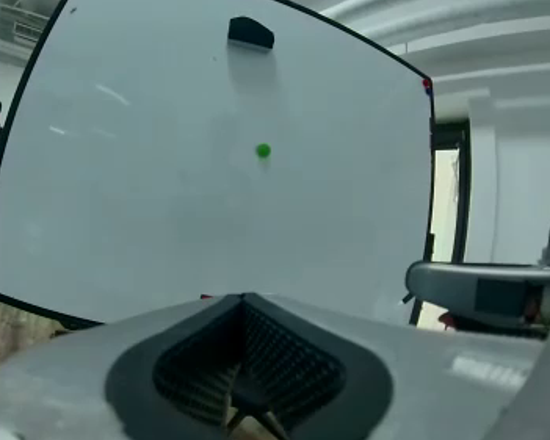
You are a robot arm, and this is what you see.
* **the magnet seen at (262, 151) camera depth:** 51.4 centimetres
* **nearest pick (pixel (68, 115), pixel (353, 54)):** Pixel (68, 115)
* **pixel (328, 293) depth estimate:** 63.1 centimetres
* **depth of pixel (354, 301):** 67.4 centimetres
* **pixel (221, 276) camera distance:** 50.9 centimetres
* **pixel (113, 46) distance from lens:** 34.6 centimetres
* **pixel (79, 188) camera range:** 36.6 centimetres
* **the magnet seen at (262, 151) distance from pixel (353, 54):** 44.2 centimetres
